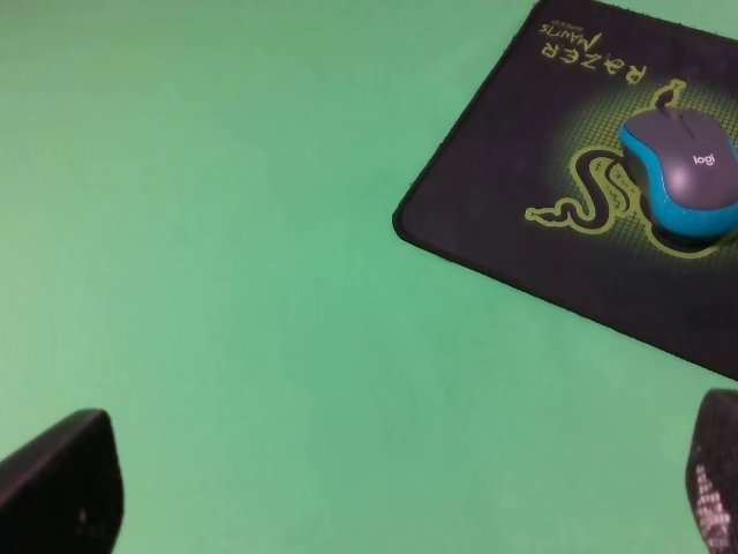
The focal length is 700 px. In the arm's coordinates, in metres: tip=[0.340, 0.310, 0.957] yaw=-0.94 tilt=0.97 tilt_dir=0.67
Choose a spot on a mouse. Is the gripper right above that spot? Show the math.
Mouse: pixel (685, 172)
Going straight down, the gripper lands: below the image
Offset right in the image ≈ 0.159 m
Offset up in the image ≈ 0.217 m
Image right, in the arm's axes = (cos(yaw), sin(yaw)) = (cos(-0.94), sin(-0.94)) = (0.590, -0.808)
Image up, in the arm's axes = (-sin(yaw), cos(yaw)) = (0.808, 0.590)
Move = offset right × image right + offset up × image up = 0.159 × (0.590, -0.808) + 0.217 × (0.808, 0.590) = (0.269, 0.000) m
New position = tip + move = (0.340, 0.310) + (0.269, 0.000) = (0.609, 0.310) m
Length of the move = √(0.269² + 0.000²) = 0.269 m
Lined up (within 0.02 m)? 0.269 ≥ 0.02, so no
